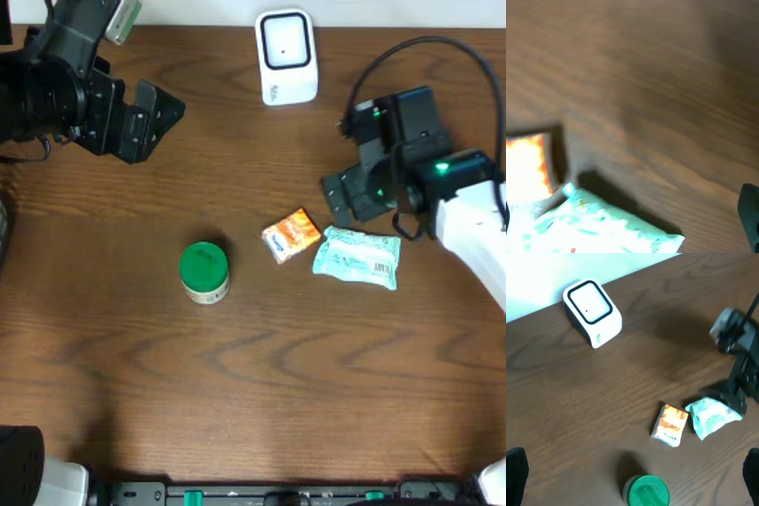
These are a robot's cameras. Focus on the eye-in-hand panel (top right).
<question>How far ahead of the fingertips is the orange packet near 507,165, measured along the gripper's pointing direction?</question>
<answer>80 mm</answer>
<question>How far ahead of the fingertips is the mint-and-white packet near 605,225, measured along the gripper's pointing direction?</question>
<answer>63 mm</answer>
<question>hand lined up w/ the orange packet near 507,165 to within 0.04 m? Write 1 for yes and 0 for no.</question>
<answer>0</answer>
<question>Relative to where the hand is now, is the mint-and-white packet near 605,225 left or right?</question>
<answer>left</answer>
